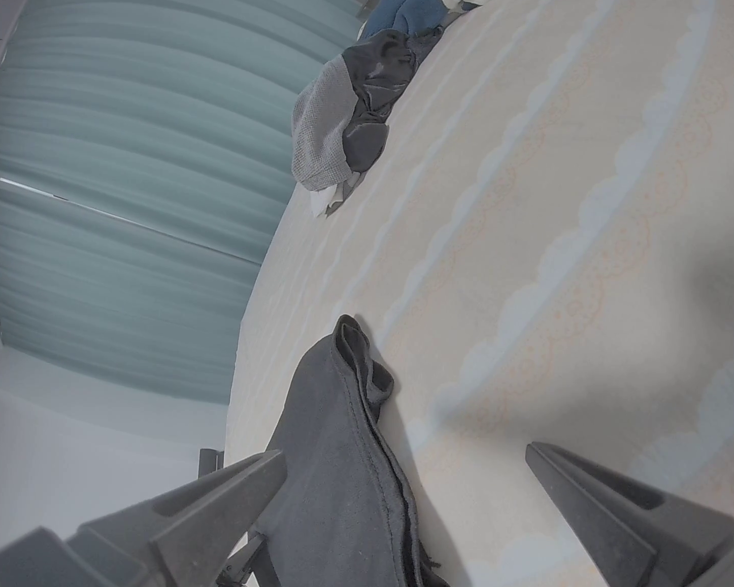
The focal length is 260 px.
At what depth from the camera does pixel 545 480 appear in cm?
6.1

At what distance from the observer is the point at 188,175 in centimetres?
128.6

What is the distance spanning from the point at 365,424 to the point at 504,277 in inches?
4.36

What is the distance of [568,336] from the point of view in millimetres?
77

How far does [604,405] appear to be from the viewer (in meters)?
0.058

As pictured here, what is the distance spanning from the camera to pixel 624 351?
0.058 metres

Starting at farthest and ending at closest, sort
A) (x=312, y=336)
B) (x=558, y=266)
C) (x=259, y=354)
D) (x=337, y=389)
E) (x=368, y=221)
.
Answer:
(x=259, y=354) > (x=312, y=336) > (x=368, y=221) > (x=337, y=389) > (x=558, y=266)

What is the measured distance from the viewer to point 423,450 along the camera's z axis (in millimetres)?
118

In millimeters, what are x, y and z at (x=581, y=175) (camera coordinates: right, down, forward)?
(91, -55, 88)

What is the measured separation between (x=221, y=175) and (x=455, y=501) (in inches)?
66.85

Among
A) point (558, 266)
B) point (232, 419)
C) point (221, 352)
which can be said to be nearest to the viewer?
point (558, 266)

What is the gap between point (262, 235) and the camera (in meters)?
1.596

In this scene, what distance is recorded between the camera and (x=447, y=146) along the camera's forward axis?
0.186 m

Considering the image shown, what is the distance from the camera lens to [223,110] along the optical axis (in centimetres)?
116.1

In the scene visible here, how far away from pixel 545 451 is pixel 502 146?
0.160m

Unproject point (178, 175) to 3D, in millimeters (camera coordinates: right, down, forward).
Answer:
(-1061, -676, 1268)

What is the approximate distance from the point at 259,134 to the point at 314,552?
5.383ft

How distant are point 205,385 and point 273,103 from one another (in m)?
2.263

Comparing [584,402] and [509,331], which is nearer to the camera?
[584,402]

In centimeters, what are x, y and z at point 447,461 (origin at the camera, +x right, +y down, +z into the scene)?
(3.6, 7.7, 10.3)

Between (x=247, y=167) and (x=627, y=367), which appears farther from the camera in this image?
(x=247, y=167)

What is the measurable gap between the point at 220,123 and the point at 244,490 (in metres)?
1.663

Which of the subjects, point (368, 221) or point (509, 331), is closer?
point (509, 331)
